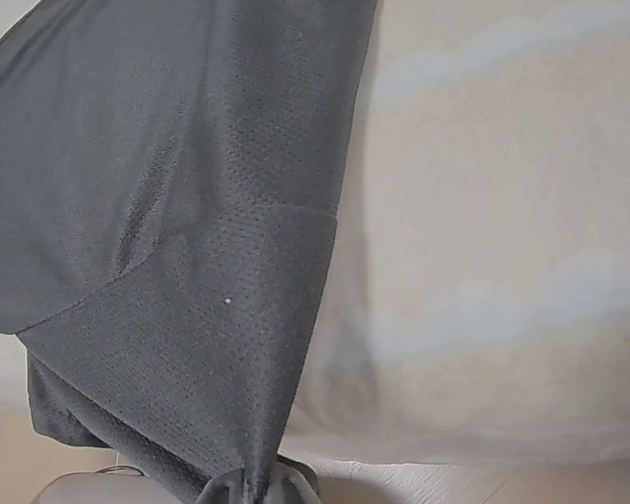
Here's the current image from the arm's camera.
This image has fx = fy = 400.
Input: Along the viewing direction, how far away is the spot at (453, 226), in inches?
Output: Estimated at 4.0 in.
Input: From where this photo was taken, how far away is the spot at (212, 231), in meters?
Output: Its depth is about 0.108 m.
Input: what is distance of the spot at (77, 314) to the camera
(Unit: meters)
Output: Around 0.133 m.
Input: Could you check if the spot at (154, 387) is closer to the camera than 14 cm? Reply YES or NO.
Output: YES.
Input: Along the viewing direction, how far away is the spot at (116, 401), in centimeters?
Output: Somewhere near 11.4 cm.
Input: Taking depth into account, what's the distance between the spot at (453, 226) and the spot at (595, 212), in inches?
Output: Around 1.4 in.
